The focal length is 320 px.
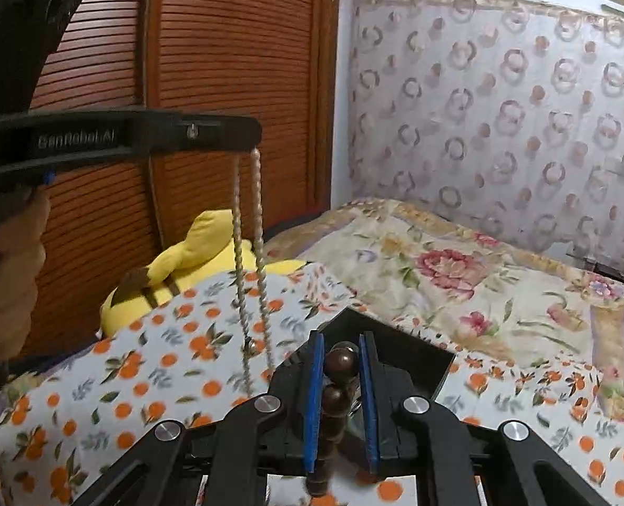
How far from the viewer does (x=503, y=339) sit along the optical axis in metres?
0.731

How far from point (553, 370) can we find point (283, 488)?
0.622 metres

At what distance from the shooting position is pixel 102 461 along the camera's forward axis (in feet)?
0.716

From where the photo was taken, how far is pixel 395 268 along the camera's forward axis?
105.2cm

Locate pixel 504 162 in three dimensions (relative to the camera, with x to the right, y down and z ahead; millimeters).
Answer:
(1149, -562, 1656)

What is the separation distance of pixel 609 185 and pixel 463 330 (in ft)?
5.028

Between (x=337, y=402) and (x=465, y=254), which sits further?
(x=465, y=254)

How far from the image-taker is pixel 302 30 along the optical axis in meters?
1.036

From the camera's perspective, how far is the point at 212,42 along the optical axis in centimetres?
77.8

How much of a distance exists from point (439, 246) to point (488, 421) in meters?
1.018

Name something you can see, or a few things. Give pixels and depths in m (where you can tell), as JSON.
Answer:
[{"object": "pale pearl strand", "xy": [258, 250]}, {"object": "orange-print sheet", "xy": [95, 381], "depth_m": 0.305}]

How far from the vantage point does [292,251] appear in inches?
41.46

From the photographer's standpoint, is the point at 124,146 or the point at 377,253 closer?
the point at 124,146

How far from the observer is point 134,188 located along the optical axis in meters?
0.799

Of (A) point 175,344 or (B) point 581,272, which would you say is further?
(B) point 581,272

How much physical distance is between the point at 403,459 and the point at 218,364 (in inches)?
12.70

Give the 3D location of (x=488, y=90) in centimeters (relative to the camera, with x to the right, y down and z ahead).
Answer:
(102.4, -98.5, 154.1)

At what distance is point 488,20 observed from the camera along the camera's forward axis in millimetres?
1343
